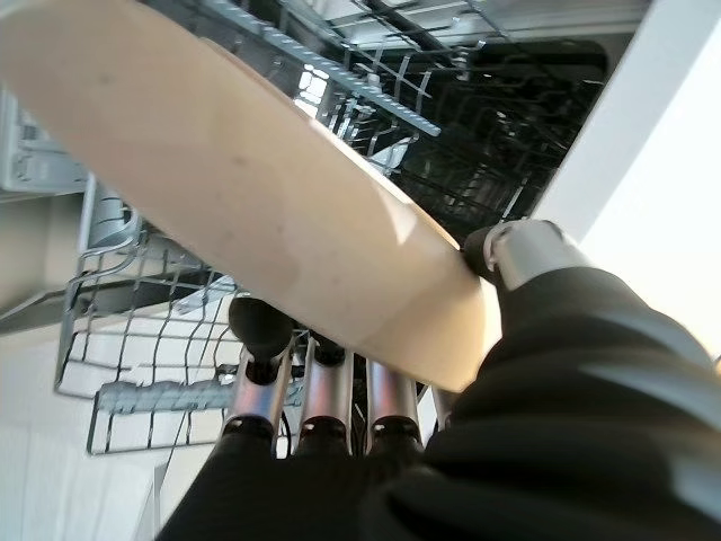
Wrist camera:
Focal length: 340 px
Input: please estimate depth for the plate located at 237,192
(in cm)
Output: 7.2
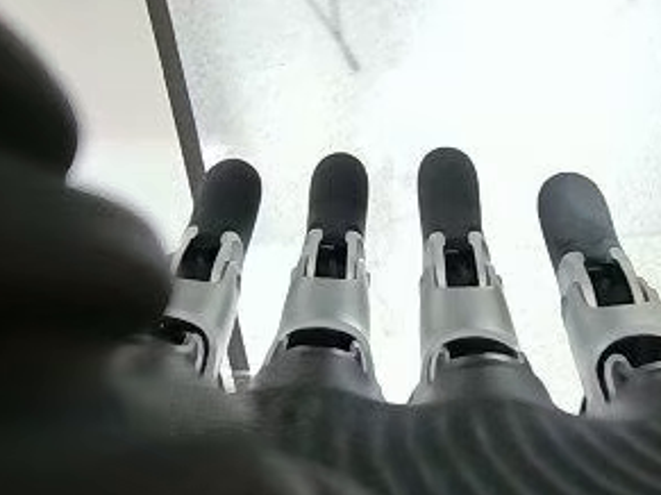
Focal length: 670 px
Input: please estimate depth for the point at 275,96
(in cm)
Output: 53.4
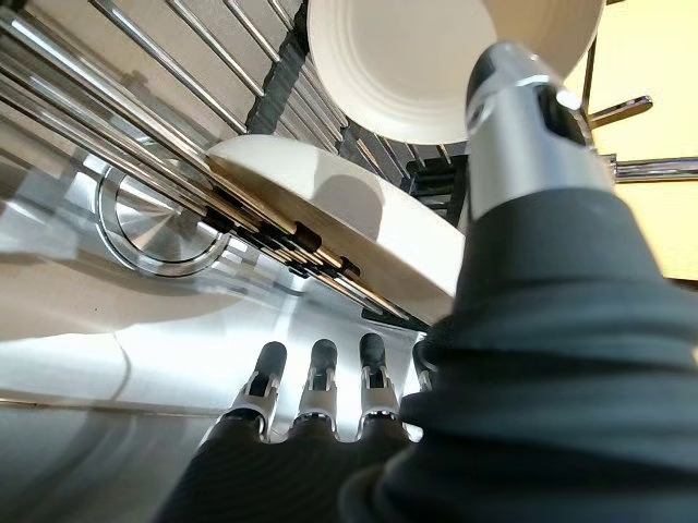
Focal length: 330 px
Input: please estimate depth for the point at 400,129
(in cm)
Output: 28.5
